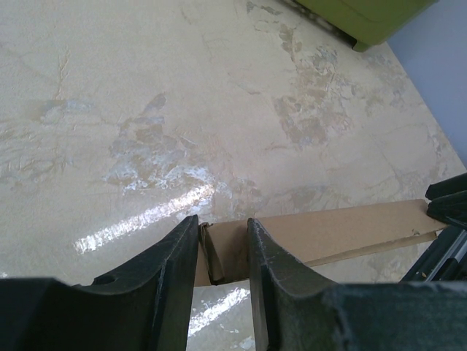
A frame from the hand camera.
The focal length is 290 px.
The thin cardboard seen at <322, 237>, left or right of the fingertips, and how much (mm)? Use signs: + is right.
+58
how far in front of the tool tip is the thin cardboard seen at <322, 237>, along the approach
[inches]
0.2
